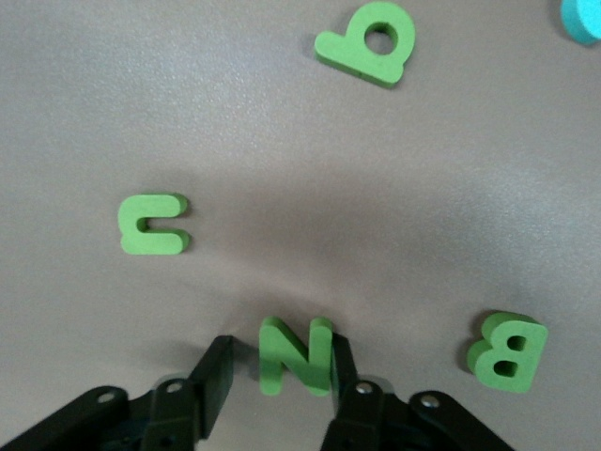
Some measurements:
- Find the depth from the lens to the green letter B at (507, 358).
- 14.7 cm.
